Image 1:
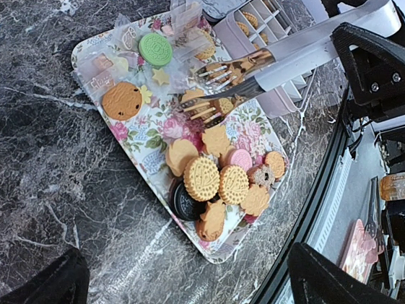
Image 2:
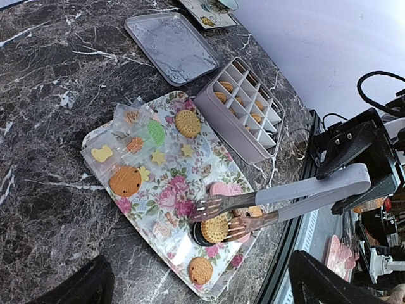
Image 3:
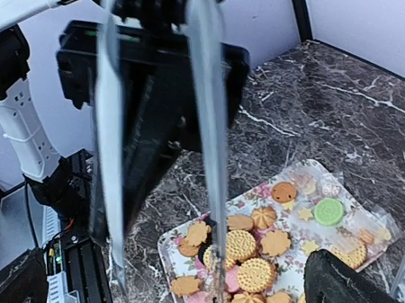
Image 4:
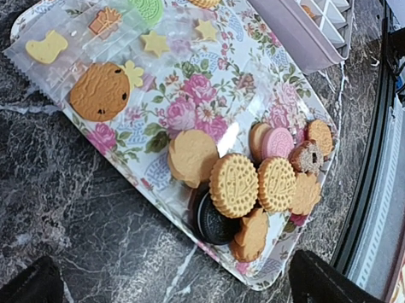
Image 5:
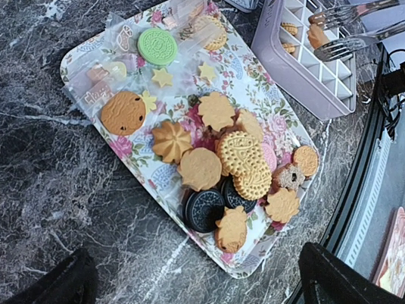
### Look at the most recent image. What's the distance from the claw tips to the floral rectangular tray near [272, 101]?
279 mm

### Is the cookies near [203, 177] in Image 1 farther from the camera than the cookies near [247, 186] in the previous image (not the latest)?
yes

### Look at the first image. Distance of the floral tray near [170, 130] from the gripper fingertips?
197 mm

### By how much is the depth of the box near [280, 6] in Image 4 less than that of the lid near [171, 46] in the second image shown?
152 mm

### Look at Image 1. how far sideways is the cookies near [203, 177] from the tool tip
17 mm right

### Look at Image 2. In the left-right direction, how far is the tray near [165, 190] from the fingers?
48 mm left

